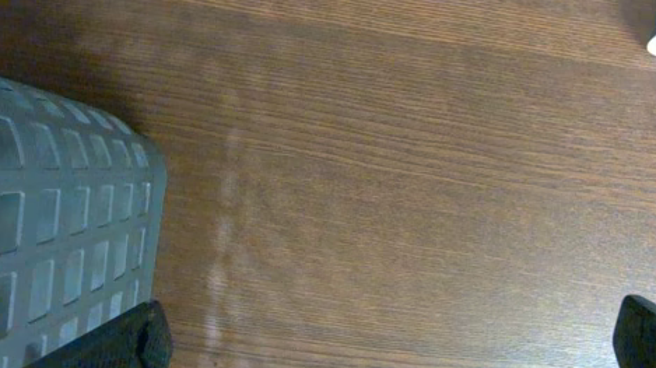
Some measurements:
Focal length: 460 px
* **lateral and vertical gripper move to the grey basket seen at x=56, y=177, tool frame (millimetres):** left: 157, down: 25
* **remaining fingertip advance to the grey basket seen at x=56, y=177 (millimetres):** 113
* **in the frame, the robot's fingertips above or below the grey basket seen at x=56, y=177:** below
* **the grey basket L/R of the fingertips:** left
